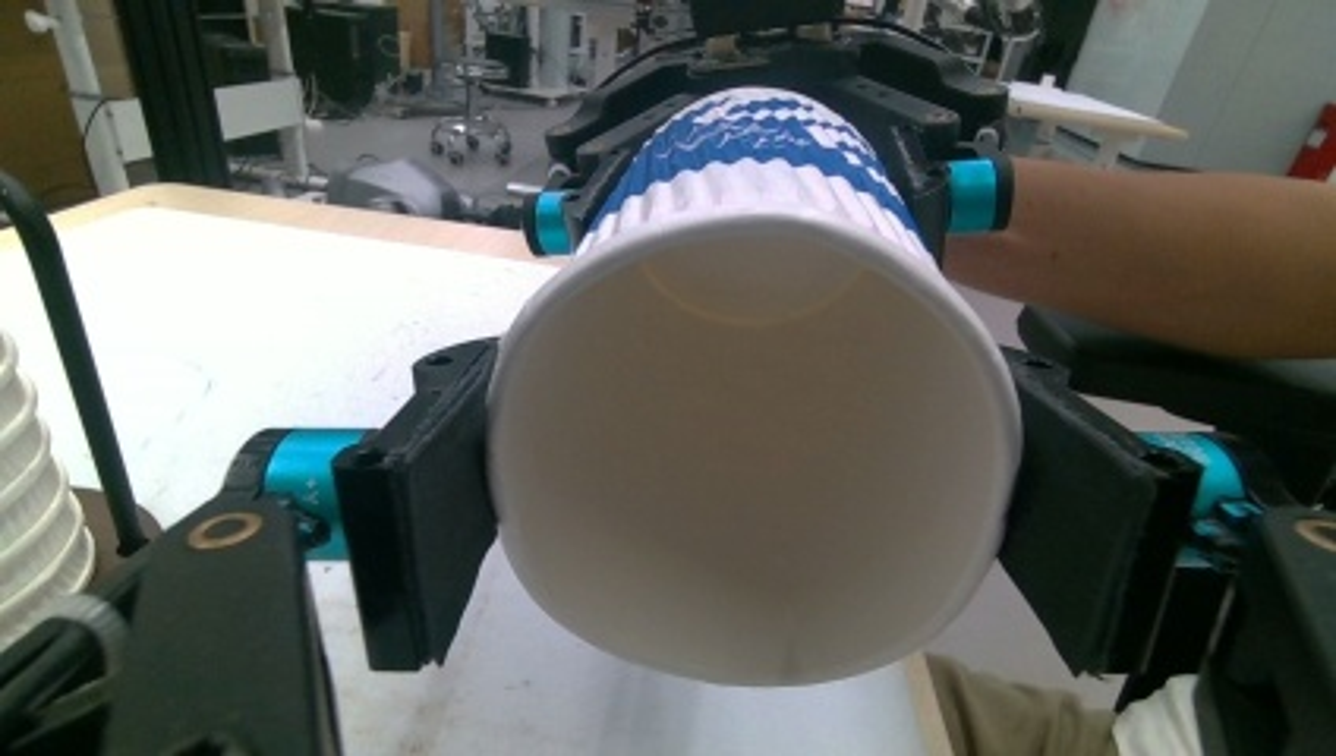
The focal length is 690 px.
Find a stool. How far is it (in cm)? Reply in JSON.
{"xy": [464, 127], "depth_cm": 328.9}
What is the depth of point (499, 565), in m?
0.24
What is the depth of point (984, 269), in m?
0.31
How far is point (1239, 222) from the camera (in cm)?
29.8
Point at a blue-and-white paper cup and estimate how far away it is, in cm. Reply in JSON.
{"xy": [754, 445], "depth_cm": 8.3}
